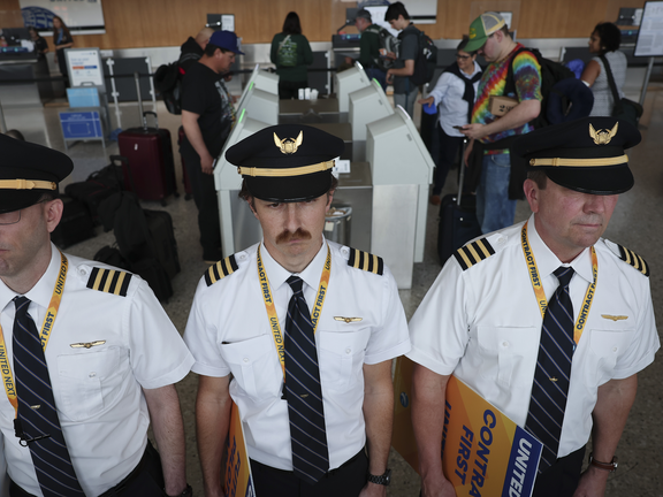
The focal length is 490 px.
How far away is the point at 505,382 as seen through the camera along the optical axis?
1.38 m

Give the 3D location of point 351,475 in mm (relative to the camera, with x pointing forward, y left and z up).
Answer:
(1379, -54, -630)

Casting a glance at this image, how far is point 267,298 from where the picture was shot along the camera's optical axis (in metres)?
1.28

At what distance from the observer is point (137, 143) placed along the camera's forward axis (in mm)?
4988

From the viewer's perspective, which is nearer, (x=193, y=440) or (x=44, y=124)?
(x=193, y=440)

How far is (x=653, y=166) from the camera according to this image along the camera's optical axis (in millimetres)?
6545

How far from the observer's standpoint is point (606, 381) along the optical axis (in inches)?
58.2

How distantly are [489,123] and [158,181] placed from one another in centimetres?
340

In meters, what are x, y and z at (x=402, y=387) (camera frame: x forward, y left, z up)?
(1.59, -0.22, -0.44)

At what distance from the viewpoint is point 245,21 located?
13.3 meters

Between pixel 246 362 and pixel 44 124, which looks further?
pixel 44 124

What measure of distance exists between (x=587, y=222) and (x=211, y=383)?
1.05m

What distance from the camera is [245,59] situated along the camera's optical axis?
1315 cm

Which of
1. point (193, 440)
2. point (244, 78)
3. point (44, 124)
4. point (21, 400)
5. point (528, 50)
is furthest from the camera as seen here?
point (244, 78)

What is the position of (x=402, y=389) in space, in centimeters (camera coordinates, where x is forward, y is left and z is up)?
(160, -22, -45)

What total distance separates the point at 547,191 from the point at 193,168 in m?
3.02

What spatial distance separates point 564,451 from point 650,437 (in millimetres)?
1322

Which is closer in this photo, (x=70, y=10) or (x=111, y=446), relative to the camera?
(x=111, y=446)

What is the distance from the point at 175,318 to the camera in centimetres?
319

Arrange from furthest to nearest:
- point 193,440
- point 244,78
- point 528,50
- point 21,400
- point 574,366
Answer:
point 244,78 → point 528,50 → point 193,440 → point 574,366 → point 21,400

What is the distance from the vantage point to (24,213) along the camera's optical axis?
112cm

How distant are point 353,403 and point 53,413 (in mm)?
769

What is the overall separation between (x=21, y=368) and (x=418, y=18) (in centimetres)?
1426
